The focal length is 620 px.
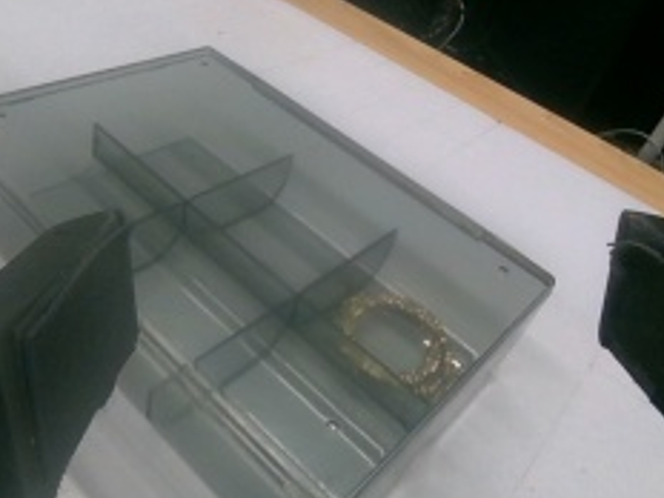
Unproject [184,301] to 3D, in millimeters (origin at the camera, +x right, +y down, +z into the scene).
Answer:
(-55, 19, 230)

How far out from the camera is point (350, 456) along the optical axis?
198mm

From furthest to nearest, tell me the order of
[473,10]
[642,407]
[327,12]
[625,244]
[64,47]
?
[473,10] > [327,12] > [64,47] > [642,407] > [625,244]

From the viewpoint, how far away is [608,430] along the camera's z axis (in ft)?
0.768

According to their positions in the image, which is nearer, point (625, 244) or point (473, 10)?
point (625, 244)

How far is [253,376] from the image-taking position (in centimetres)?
21.3

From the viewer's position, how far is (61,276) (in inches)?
2.94

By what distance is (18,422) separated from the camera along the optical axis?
0.064 m

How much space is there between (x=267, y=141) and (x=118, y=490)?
161 mm

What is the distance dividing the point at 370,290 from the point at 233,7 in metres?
0.279

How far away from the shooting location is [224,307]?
23.3 centimetres

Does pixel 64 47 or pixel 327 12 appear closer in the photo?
pixel 64 47

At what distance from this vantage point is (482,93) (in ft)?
1.561

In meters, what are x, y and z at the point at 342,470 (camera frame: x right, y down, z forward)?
(0.003, 0.068, 0.194)

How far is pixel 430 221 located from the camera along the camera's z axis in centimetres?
23.8

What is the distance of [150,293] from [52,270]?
0.512 ft

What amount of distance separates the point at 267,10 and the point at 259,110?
8.13 inches

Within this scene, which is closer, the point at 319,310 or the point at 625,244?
the point at 625,244

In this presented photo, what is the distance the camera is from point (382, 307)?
0.247 metres

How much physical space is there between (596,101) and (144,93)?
5.075 feet

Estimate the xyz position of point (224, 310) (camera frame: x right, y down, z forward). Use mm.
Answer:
(-40, 23, 232)

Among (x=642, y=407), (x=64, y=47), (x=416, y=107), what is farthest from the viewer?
(x=416, y=107)

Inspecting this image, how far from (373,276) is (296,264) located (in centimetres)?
3.2
